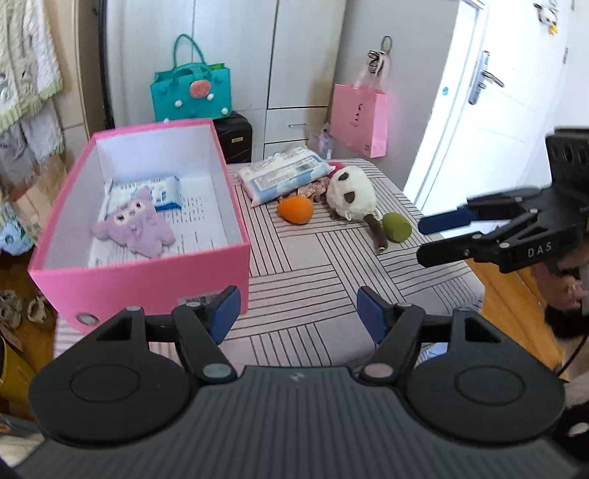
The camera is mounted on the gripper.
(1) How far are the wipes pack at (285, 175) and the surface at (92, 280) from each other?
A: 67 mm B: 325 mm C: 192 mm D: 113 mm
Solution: B: 325 mm
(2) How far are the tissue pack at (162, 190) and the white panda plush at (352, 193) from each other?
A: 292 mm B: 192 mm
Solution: A: 292 mm
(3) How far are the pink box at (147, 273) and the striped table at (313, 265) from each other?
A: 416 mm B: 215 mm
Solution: B: 215 mm
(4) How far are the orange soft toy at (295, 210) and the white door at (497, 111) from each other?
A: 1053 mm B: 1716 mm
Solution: A: 1053 mm
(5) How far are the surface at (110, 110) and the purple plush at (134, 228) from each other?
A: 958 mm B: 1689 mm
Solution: A: 958 mm
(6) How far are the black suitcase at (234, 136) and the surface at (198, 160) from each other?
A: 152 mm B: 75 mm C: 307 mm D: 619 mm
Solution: D: 619 mm
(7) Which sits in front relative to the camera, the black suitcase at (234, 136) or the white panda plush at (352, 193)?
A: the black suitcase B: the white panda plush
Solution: B: the white panda plush
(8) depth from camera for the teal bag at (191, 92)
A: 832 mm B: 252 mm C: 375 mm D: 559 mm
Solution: A: 832 mm
